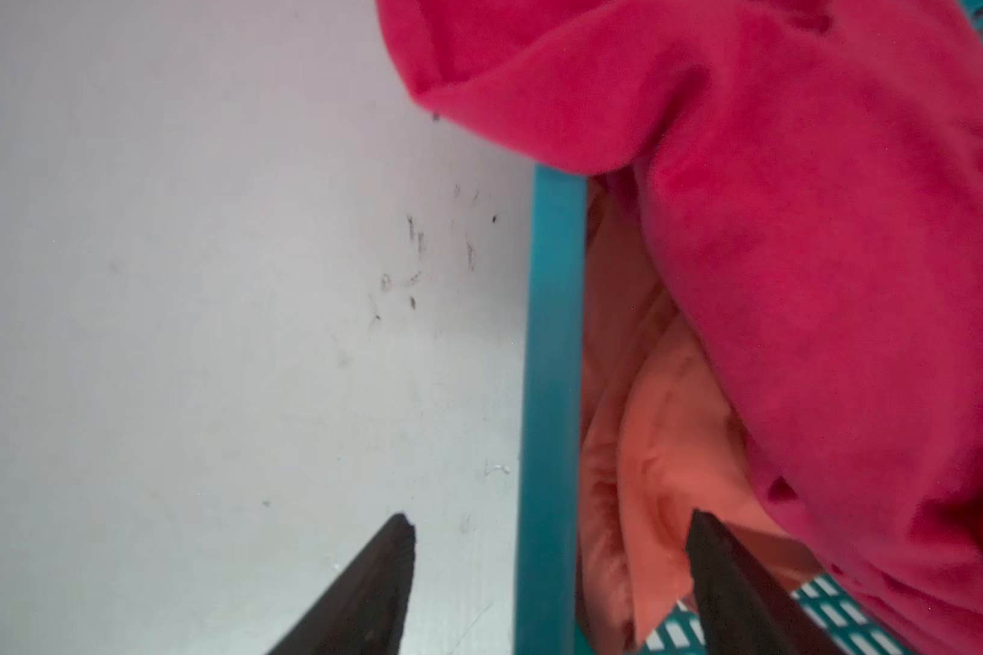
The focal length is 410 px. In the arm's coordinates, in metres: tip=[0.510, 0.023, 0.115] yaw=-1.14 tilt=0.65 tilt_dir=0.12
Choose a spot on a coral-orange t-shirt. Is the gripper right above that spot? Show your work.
Coral-orange t-shirt: pixel (666, 447)
Where the gripper would land: (544, 535)
Gap right in the picture ~ 0.052 m
Gap up in the picture ~ 0.010 m
Picture right, in the arm's axes = (cos(yaw), sin(yaw)) = (cos(-1.14), sin(-1.14)) = (0.418, -0.909)
Picture up, in the arm's axes = (-sin(yaw), cos(yaw)) = (0.909, 0.418)
Move = gap right * picture right + gap up * picture up = 0.052 * (0.418, -0.909) + 0.010 * (0.909, 0.418) = (0.031, -0.043) m
Goal = tip + move = (0.510, 0.023) + (0.031, -0.043) = (0.541, -0.020) m
Length of the move = sqrt(0.031**2 + (-0.043)**2) = 0.053 m
Lined up (within 0.02 m)? 0.053 >= 0.02, so no
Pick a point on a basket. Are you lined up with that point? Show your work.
Basket: pixel (555, 321)
Where the gripper would land: (544, 535)
Gap right in the picture ~ 0.001 m
Gap up in the picture ~ 0.046 m
Picture right, in the arm's axes = (cos(yaw), sin(yaw)) = (cos(-1.14), sin(-1.14)) = (0.418, -0.909)
Picture up, in the arm's axes = (-sin(yaw), cos(yaw)) = (0.909, 0.418)
Move = gap right * picture right + gap up * picture up = 0.001 * (0.418, -0.909) + 0.046 * (0.909, 0.418) = (0.042, 0.018) m
Goal = tip + move = (0.510, 0.023) + (0.042, 0.018) = (0.552, 0.041) m
Length of the move = sqrt(0.042**2 + 0.018**2) = 0.046 m
Lined up (within 0.02 m)? 0.046 >= 0.02, so no
